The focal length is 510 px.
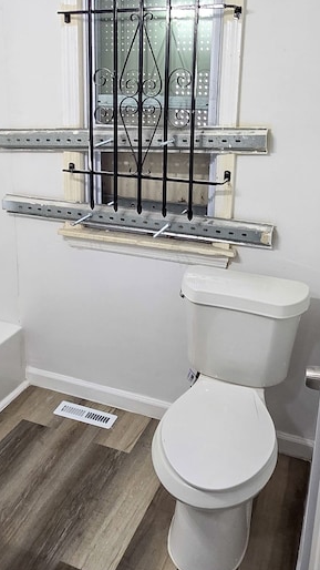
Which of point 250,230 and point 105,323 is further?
point 105,323

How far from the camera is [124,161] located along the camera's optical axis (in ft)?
7.03

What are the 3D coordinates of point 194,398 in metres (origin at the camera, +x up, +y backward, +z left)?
(-0.38, -1.82, -0.11)

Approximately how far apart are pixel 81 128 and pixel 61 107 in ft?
0.43

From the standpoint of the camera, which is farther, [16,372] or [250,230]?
[16,372]

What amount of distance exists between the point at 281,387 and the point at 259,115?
3.55 ft

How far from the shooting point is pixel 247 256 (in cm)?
205

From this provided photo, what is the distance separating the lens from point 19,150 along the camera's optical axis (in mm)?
2241

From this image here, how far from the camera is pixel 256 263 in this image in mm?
2051

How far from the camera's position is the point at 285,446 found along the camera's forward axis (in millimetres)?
2253

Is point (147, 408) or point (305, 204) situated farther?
point (147, 408)

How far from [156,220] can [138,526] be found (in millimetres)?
1132

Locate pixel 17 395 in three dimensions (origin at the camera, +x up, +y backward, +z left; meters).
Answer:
(-0.54, -2.60, 0.72)

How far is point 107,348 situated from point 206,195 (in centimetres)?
86

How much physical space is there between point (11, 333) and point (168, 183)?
3.60 feet

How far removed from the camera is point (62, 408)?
250 centimetres

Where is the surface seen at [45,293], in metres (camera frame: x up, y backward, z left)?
(-0.03, -2.46, 0.55)

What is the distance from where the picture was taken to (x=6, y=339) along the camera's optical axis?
8.14ft

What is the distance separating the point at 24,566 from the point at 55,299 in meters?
1.10

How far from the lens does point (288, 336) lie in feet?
5.98

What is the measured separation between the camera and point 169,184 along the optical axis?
211cm
